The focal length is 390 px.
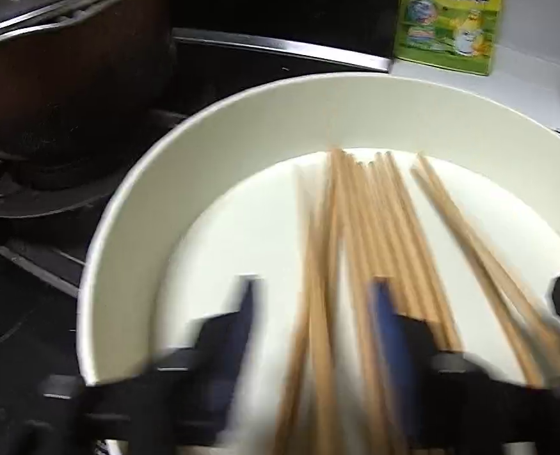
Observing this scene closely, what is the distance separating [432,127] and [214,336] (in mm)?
223

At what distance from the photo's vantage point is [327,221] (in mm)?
228

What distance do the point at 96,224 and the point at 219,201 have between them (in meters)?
0.093

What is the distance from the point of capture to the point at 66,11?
158mm

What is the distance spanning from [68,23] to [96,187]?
0.110 m

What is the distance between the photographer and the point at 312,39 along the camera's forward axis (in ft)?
1.428

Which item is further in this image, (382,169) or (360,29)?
(360,29)

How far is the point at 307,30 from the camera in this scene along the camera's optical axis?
0.428m

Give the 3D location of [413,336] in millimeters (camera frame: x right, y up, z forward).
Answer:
(33, -28, 93)

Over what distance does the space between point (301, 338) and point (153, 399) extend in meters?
0.115

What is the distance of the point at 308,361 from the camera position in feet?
0.581

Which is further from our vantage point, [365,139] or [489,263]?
[365,139]

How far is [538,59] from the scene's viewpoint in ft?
1.309

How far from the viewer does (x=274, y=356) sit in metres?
0.181

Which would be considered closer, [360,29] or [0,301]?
[0,301]

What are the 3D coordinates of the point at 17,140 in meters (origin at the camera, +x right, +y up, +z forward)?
(-0.168, 0.050, 0.203)

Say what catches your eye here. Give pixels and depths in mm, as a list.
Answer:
- chopstick [310,267]: 207 mm
- dark lidded pot [54,61]: 174 mm
- wide cream bowl [137,201]: 179 mm
- yellow-green pouch [451,9]: 387 mm

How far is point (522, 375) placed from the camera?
165 mm
